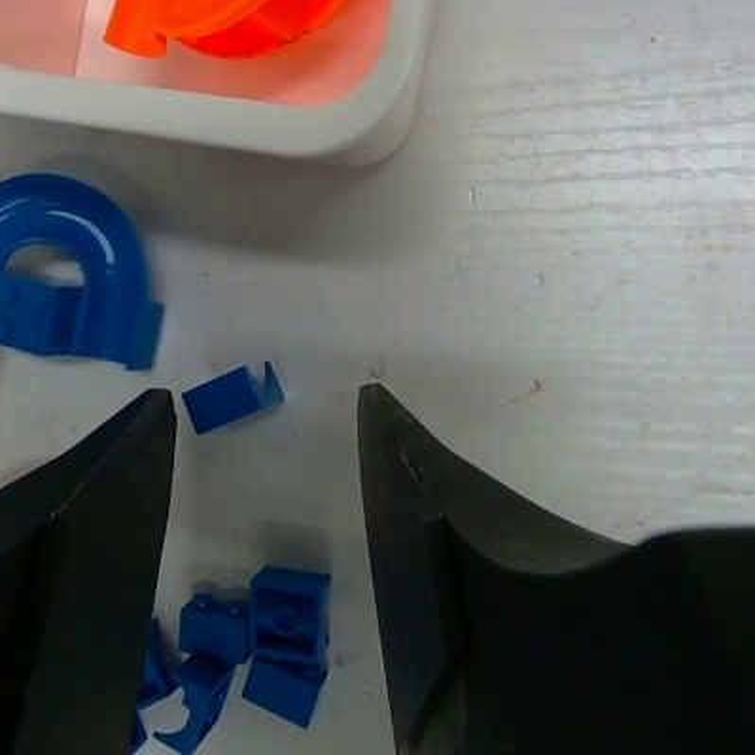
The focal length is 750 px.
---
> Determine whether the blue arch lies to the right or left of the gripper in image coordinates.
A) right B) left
B)
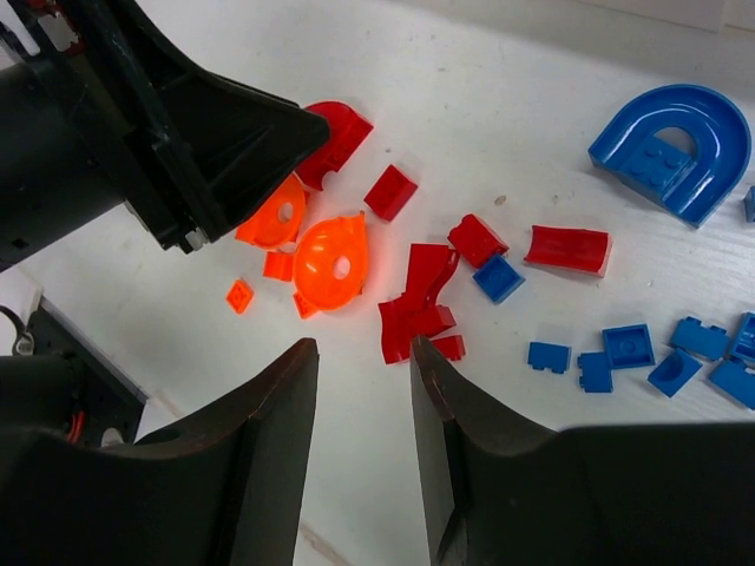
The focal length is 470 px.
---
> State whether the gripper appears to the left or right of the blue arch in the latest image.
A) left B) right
A)
